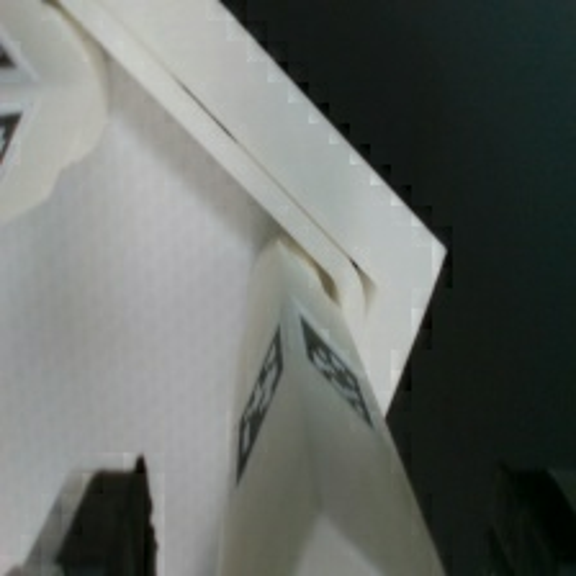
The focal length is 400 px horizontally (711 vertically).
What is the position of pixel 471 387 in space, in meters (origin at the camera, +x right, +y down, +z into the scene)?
(0.089, 0.029, 0.203)

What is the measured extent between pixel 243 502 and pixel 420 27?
140 millimetres

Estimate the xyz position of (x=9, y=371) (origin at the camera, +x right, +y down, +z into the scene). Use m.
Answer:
(-0.128, 0.022, 0.183)

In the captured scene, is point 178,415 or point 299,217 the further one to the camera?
point 178,415

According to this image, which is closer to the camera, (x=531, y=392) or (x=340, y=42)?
(x=340, y=42)

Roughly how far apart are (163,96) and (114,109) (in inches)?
1.48

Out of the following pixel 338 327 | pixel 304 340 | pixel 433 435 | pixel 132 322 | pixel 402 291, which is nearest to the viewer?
pixel 304 340

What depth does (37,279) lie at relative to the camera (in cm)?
17.8

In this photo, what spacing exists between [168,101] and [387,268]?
0.090 m

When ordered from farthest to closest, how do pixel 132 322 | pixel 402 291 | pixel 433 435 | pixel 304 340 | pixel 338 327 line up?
1. pixel 433 435
2. pixel 132 322
3. pixel 402 291
4. pixel 338 327
5. pixel 304 340

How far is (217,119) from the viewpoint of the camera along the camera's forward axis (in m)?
0.149

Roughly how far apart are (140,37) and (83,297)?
76mm

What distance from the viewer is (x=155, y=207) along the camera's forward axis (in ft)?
0.581

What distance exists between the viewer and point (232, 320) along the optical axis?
0.615 ft

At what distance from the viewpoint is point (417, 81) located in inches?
7.03

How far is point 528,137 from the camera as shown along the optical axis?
0.186 metres

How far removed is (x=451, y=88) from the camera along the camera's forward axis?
0.180 meters

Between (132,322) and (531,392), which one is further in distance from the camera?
(531,392)

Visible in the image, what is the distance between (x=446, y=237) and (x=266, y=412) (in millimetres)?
125

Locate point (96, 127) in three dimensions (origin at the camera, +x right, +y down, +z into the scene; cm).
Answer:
(-7.8, -3.5, 16.2)

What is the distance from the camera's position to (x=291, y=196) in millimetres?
155

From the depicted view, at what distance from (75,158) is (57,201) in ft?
0.081

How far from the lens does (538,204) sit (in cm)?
19.1
